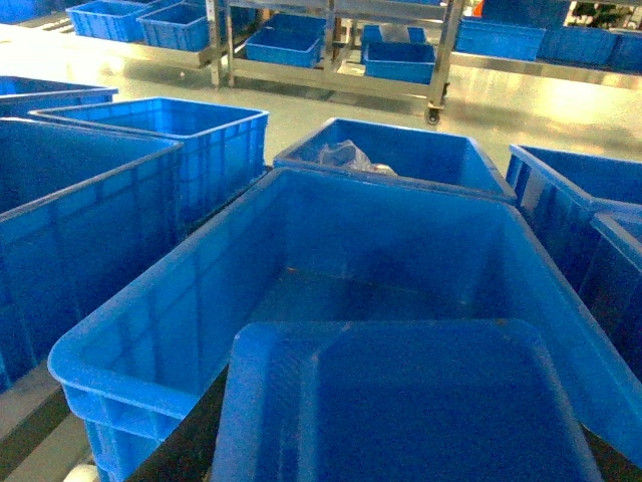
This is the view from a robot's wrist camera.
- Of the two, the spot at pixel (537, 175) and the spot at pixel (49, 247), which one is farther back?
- The spot at pixel (537, 175).
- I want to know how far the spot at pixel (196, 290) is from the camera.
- 0.34 m.
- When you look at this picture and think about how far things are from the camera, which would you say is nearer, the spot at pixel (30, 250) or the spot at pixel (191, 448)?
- The spot at pixel (191, 448).
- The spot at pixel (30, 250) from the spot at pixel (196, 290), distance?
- 0.17 m.
